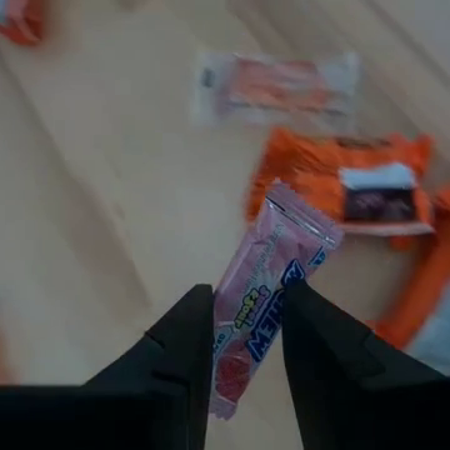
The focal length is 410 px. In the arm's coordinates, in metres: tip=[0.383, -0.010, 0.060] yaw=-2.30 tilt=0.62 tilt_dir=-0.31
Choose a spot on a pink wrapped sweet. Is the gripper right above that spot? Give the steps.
Pink wrapped sweet: at (264, 294)
Spot straight below the gripper: (237, 296)
Error right in the picture ≈ 0.007 m
Error up in the picture ≈ 0.001 m
Picture right, in the arm's axes = (cos(yaw), sin(yaw)) = (cos(-2.30), sin(-2.30)) = (-0.666, -0.746)
Picture up, in the arm's axes = (-sin(yaw), cos(yaw)) = (0.746, -0.666)
Move = error right · picture right + error up · picture up = 0.007 · (-0.666, -0.746) + 0.001 · (0.746, -0.666) = (-0.004, -0.006) m
Target = tip + move = (0.383, -0.010) + (-0.004, -0.006) = (0.379, -0.016) m
Distance to move = √((-0.004)² + (-0.006)²) = 0.007 m
Lined up (within 0.02 m)? 0.007 < 0.02, so yes
